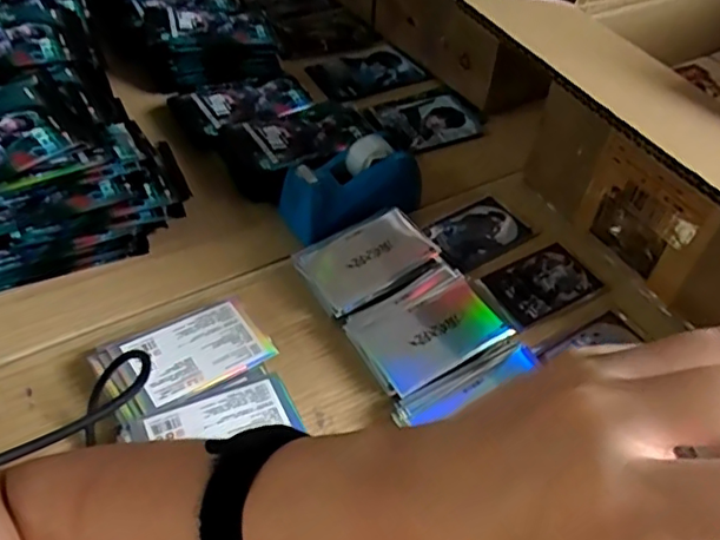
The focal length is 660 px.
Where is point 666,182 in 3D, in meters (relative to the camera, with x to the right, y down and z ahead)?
(0.220, -0.063, 0.469)

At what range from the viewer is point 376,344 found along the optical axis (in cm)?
45.2

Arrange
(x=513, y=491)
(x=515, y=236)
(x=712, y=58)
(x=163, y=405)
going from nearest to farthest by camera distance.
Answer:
(x=513, y=491) < (x=163, y=405) < (x=515, y=236) < (x=712, y=58)

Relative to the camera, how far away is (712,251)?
1.484 ft

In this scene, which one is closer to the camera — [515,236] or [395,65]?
[515,236]

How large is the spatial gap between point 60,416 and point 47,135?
0.214m

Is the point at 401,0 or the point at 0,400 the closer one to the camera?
the point at 0,400

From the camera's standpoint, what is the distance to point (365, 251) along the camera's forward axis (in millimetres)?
501

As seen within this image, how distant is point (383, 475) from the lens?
21.8 centimetres

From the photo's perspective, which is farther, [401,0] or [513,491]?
[401,0]

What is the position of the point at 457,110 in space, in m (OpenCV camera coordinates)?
(0.101, -0.165, 0.679)

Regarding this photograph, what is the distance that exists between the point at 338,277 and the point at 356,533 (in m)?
0.279

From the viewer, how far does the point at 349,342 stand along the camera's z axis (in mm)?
476

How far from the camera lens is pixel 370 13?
2.576 feet

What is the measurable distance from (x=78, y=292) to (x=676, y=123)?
0.416 metres

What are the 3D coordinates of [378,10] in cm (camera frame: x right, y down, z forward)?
(2.2, -30.3, 76.7)

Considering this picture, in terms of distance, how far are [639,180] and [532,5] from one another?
0.154 meters

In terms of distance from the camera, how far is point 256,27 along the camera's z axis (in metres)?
0.670

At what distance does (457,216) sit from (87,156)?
305 millimetres

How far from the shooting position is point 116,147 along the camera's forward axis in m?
0.536

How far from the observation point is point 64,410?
0.432m

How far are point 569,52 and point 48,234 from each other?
1.233 feet

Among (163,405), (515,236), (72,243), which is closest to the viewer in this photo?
(163,405)
